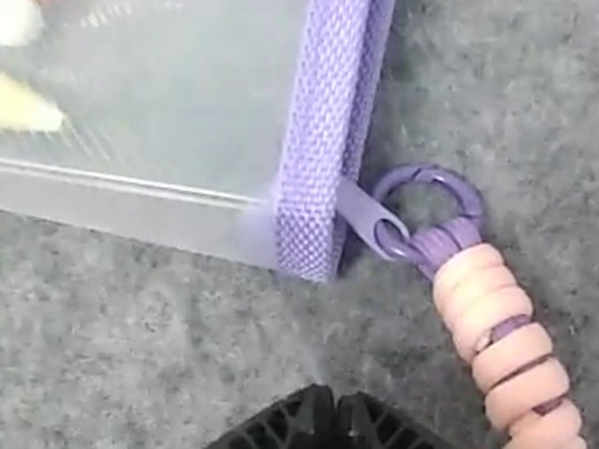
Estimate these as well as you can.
1. For this image, determine the depth of the surface at column 494, row 10.
Approximately 5.9 inches.
2. From the camera, how far is the surface at column 344, row 147?
About 5.0 inches from the camera.
3. Say how far the surface at column 494, row 10 is from the surface at column 186, row 217.
Best guess: 2.9 inches.
4. Distance, the surface at column 453, row 175 to the surface at column 361, row 296?
I'd say 1.2 inches.
5. distance camera the surface at column 453, row 175
I'd say 5.6 inches.
6. Where along the depth axis is the surface at column 469, row 231, counting from the camera?
5.3 inches.
7. the depth at the surface at column 186, row 217?
About 5.8 inches.
8. Please tell me the depth of the surface at column 45, row 441 as seen from the camera.
I'd say 5.6 inches.
